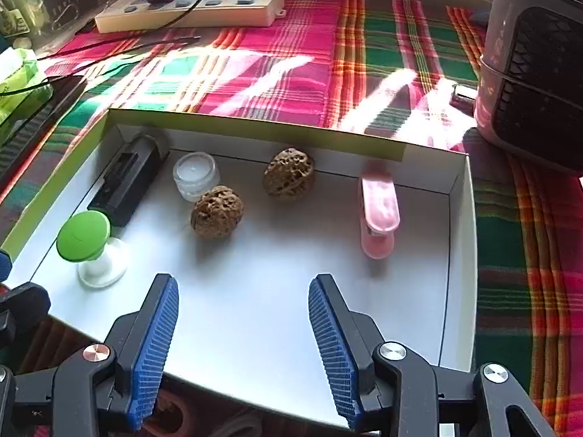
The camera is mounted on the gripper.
> Does the power strip at column 250, row 5 fail to be farther from the lens than the pink clip at column 377, row 187?
A) yes
B) no
B
> If the picture loses rows of pixels from its bottom, does the pink clip at column 377, row 187 outlast the power strip at column 250, row 5?
A) yes
B) no
B
> Imagine walking toward the camera from a point far beyond both objects along its line of sight. Which would you reach first, the power strip at column 250, row 5 or the walnut at column 218, row 210?
A) the walnut
B) the power strip
B
> If someone said the walnut at column 218, row 210 is to the right of the pink clip at column 377, row 187 in this photo, would they be wrong?
A) no
B) yes
B
> Measuring distance in pixels from the image's bottom edge, which of the power strip at column 250, row 5 or the pink clip at column 377, row 187 is closer?
A) the power strip
B) the pink clip
B
> If the robot visits the walnut at column 218, row 210 first and then the pink clip at column 377, row 187, which way does it travel between them, left or right?
A) right
B) left
A
